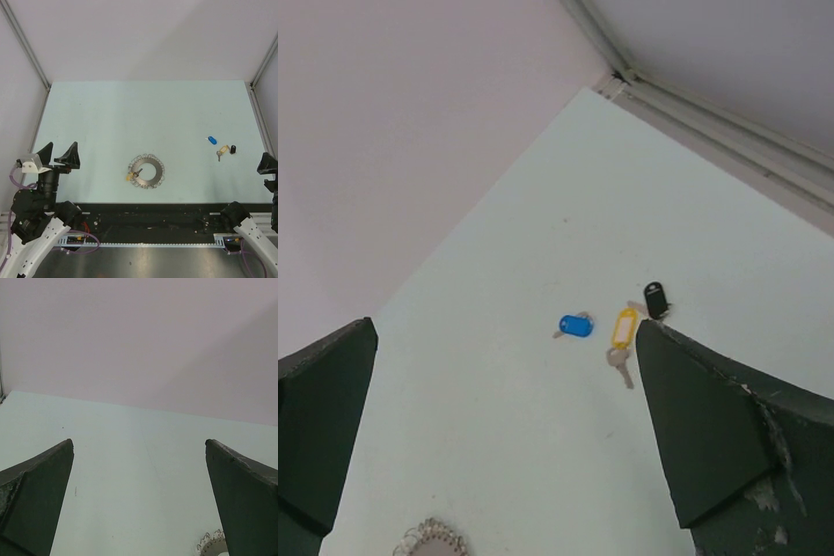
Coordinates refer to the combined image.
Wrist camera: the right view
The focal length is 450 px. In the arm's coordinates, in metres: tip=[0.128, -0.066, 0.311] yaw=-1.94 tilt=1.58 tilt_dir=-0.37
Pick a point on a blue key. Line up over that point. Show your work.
Blue key: at (575, 326)
Spot straight below the gripper: (807, 501)
Offset right in the picture ≈ -0.165 m
Offset up in the picture ≈ 0.216 m
Picture right, in the arm's axes = (cos(yaw), sin(yaw)) = (cos(-1.94), sin(-1.94)) = (-0.361, -0.933)
Picture up, in the arm's axes = (-sin(yaw), cos(yaw)) = (0.933, -0.361)
Move = offset right * picture right + offset up * picture up = -0.165 * (-0.361, -0.933) + 0.216 * (0.933, -0.361) = (0.261, 0.076) m
New position = tip + move = (0.128, -0.066) + (0.261, 0.076) = (0.389, 0.010) m
Length of the move = sqrt(0.261^2 + 0.076^2) = 0.272 m
Lined up before the move (within 0.02 m)? 0.272 >= 0.02, so no
